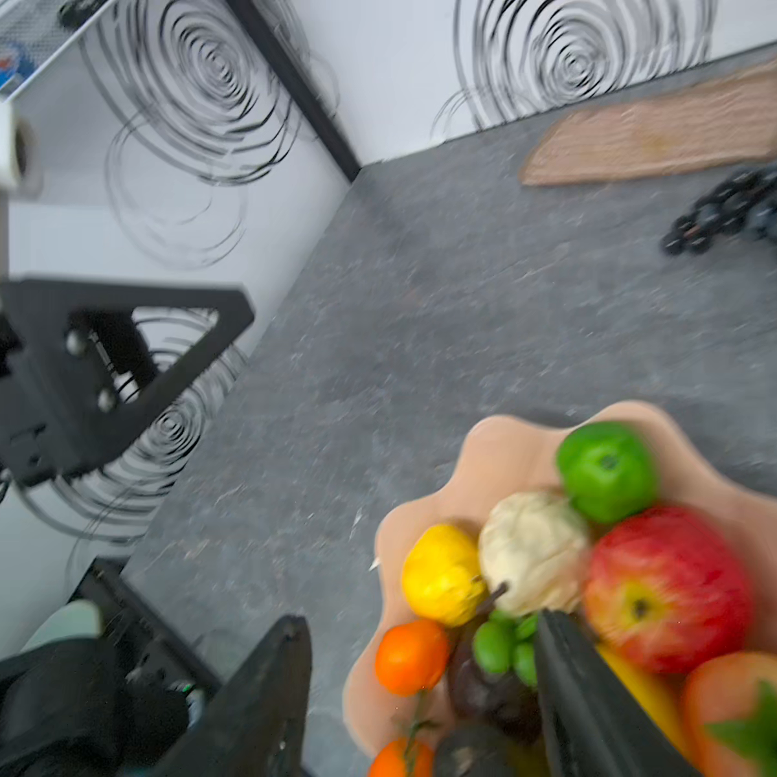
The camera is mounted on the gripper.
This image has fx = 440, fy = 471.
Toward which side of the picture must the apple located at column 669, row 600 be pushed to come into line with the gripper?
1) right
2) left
2
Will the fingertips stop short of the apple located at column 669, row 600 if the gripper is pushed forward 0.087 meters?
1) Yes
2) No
2
